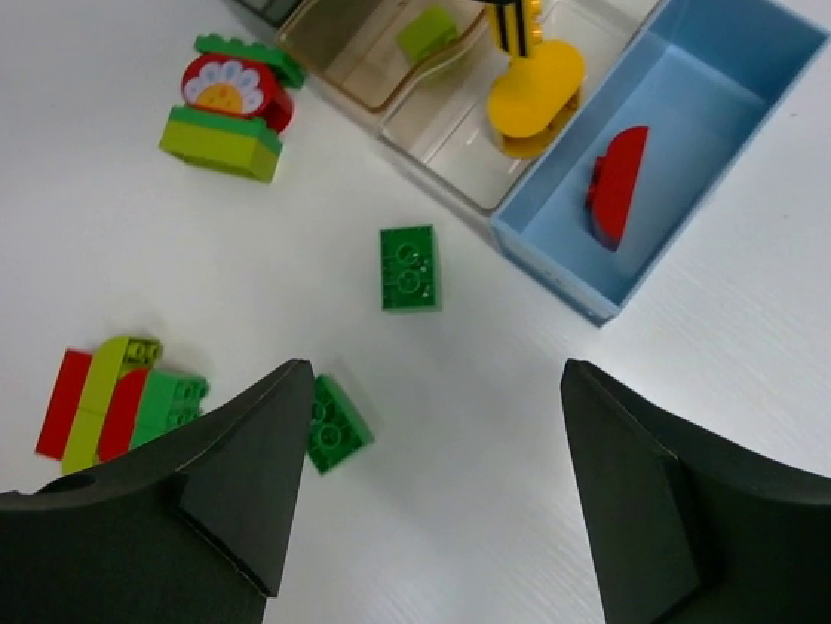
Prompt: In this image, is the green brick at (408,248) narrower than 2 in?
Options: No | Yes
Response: Yes

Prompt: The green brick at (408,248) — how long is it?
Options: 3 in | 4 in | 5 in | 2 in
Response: 2 in

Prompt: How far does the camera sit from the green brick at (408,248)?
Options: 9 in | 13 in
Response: 13 in

